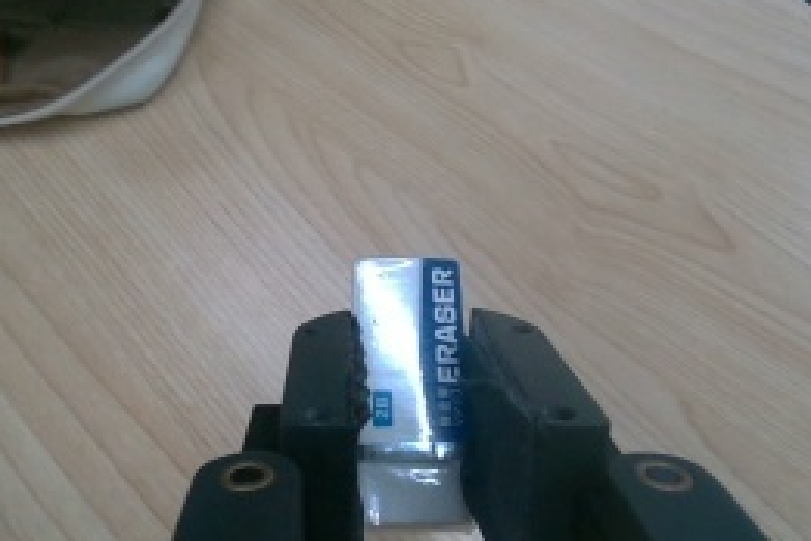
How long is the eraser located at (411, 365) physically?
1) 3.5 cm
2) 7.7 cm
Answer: 1
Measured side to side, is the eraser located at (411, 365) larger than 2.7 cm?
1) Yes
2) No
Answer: 2
